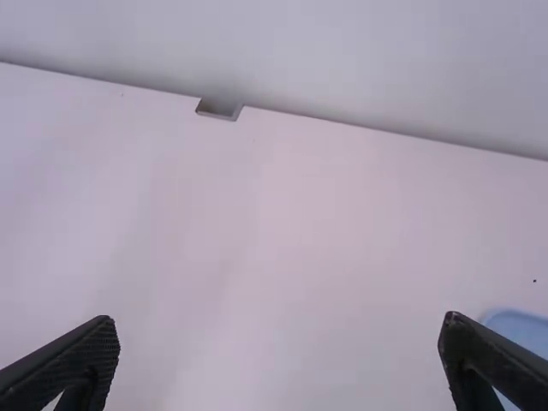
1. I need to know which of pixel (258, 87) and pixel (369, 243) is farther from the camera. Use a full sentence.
In terms of distance to the camera, between pixel (258, 87) and pixel (369, 243) the larger belongs to pixel (258, 87).
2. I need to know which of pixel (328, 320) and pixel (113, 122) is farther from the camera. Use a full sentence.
In terms of distance to the camera, between pixel (328, 320) and pixel (113, 122) the larger belongs to pixel (113, 122).
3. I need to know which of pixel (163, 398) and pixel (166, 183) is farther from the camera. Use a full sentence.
In terms of distance to the camera, between pixel (163, 398) and pixel (166, 183) the larger belongs to pixel (166, 183).
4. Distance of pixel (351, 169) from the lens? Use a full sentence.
Looking through the camera, pixel (351, 169) is about 16.7 inches away.
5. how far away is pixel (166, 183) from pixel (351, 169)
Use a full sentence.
The vector from pixel (351, 169) to pixel (166, 183) has a length of 9.3 inches.
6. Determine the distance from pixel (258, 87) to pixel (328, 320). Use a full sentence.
distance from pixel (258, 87) to pixel (328, 320) is roughly 12.8 inches
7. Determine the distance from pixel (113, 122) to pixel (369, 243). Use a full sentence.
Measured in 3D, the distance from pixel (113, 122) to pixel (369, 243) is 15.3 inches.
